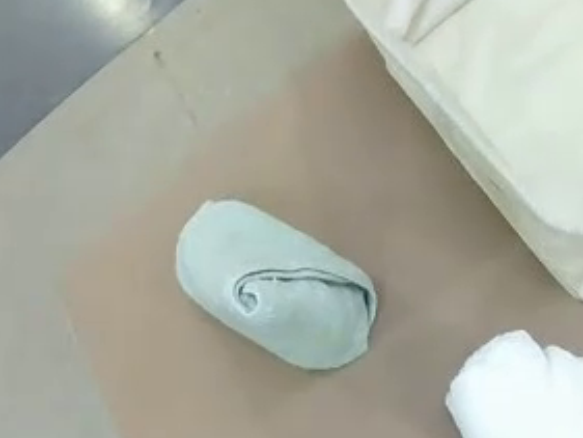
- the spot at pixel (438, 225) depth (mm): 582
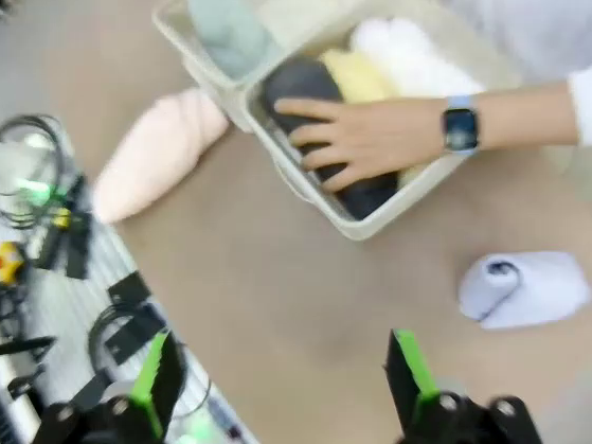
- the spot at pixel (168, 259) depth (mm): 569
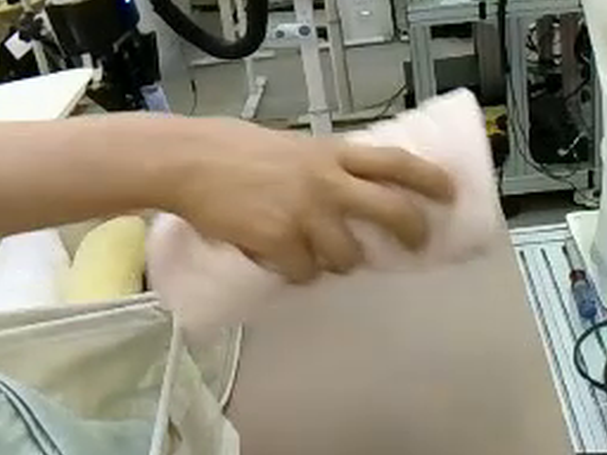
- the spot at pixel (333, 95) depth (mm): 3958
